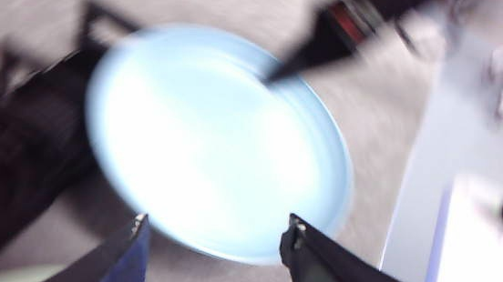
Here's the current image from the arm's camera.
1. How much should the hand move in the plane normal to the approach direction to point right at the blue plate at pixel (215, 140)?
The alignment correction needed for the blue plate at pixel (215, 140) in the gripper's own frame is 0.2 centimeters left and 4.8 centimeters down.
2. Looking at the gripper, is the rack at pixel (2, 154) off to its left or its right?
In this image, the rack at pixel (2, 154) sits on the gripper's left.
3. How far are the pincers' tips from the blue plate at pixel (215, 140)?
From the fingertips, the distance to the blue plate at pixel (215, 140) comes to 22.2 centimeters.
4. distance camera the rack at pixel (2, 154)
Along the camera's viewing axis, the rack at pixel (2, 154) is 28.1 centimeters out.
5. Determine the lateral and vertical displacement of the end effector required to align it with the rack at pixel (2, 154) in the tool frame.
The in-plane displacement from the gripper axis to the rack at pixel (2, 154) amounts to 14.6 centimeters left and 3.2 centimeters down.
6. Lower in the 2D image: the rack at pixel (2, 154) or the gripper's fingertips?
The gripper's fingertips are lower in the 2D image.
